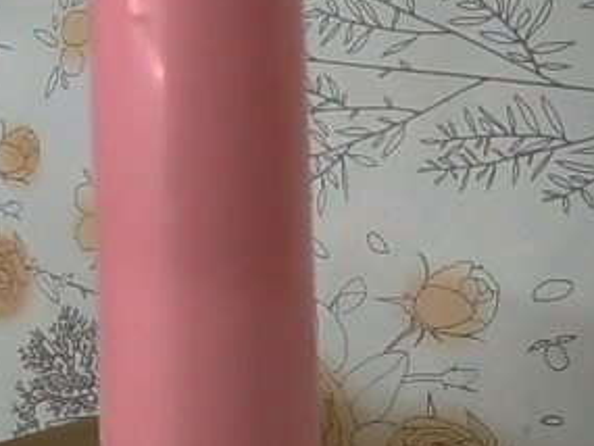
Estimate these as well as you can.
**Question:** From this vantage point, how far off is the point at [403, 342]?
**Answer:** 19.6 cm.

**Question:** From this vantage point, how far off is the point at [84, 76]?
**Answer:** 23.7 cm.

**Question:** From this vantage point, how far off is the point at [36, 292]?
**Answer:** 24.5 cm.

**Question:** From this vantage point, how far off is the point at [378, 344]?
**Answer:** 19.9 cm.

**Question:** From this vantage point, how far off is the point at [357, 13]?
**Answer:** 19.9 cm.

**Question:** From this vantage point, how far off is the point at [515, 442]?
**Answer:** 18.5 cm.

